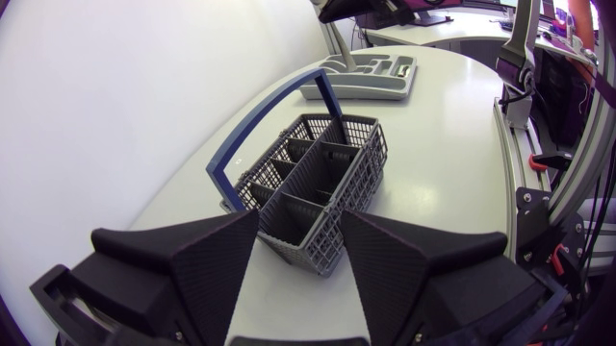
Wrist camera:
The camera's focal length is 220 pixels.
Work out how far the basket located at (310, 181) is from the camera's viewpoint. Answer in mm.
314 mm, roughly.
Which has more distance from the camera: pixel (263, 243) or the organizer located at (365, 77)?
It's the organizer located at (365, 77).
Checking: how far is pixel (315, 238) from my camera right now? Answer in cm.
It's about 21.1 cm away.
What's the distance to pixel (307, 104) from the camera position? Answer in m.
It's roughly 0.680 m from the lens.
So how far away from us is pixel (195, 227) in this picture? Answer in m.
It's 0.063 m away.
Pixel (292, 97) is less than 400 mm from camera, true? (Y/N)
N
